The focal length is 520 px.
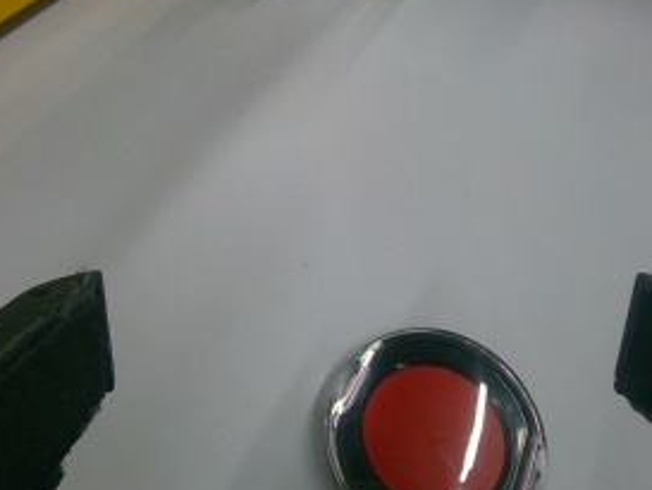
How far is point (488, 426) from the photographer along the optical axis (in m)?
0.15

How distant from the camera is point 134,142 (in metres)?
0.21

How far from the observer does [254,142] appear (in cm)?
21.3

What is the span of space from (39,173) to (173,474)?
0.12 metres

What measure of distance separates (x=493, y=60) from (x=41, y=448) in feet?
0.84

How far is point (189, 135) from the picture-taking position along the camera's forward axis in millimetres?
212

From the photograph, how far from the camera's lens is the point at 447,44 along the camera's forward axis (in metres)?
0.26

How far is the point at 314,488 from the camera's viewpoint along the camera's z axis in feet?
0.47

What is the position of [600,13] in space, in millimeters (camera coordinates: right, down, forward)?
(153, -129, 293)

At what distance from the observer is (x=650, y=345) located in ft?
0.28

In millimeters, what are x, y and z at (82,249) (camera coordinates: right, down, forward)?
(-84, 2, 177)

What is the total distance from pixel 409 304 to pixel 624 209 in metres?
0.10

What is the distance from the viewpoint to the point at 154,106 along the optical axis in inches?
8.62

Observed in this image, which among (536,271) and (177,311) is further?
(536,271)

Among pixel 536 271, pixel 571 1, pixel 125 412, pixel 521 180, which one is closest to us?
pixel 125 412

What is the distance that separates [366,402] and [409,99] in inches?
5.70

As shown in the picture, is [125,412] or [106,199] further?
[106,199]

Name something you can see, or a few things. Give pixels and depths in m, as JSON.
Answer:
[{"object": "disc", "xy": [433, 438], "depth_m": 0.143}]
